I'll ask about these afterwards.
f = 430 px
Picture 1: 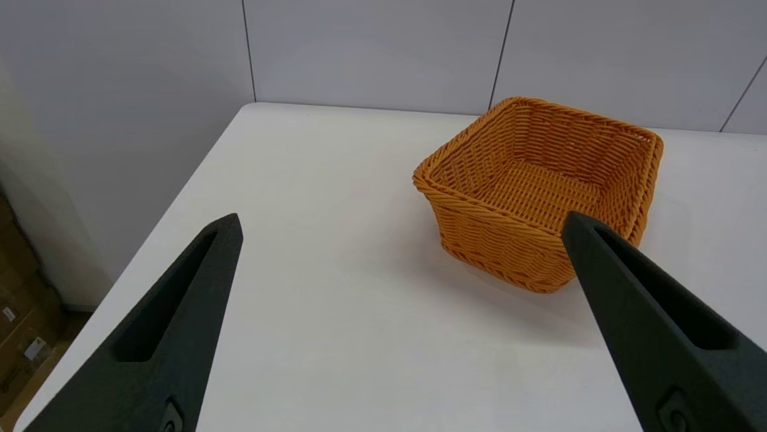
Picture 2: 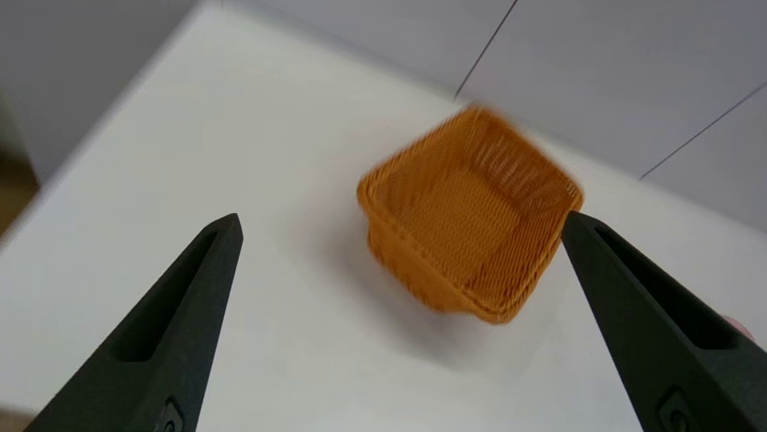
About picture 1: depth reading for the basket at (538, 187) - 21.6 inches
